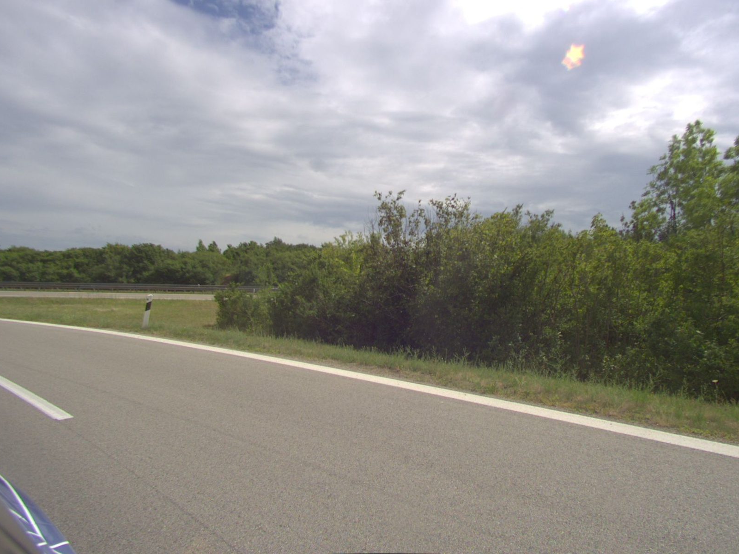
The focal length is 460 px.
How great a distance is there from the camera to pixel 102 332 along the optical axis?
45.9ft

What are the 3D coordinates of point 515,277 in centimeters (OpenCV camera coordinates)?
(382, 2, 1189)

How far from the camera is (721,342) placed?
9512mm

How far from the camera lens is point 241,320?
22.5 metres

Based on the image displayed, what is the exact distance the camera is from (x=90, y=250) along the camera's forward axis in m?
76.7

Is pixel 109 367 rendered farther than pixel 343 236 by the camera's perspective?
No

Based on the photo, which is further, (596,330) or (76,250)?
(76,250)

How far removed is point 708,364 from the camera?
9593 millimetres

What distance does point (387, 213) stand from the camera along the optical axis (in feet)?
46.0

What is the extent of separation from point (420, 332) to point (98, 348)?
8.14m

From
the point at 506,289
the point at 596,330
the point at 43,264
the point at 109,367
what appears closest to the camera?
the point at 109,367

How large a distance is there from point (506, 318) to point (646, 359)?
129 inches

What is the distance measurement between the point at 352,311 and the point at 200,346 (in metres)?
6.13

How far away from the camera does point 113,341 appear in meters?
11.7

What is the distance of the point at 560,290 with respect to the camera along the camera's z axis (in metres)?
11.9

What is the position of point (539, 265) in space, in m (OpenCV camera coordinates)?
(4.25, -0.28, 11.36)

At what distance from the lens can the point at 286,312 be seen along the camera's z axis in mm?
19874

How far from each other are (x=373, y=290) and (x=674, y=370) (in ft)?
25.8

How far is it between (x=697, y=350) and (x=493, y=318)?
432 centimetres

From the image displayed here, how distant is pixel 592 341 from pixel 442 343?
3.90 meters

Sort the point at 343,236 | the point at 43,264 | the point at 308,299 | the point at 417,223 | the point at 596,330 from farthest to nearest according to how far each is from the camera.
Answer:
the point at 43,264 > the point at 343,236 > the point at 308,299 > the point at 417,223 > the point at 596,330

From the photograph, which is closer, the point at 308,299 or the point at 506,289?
the point at 506,289

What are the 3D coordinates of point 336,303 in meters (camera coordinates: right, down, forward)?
(-1.16, 0.90, 16.32)
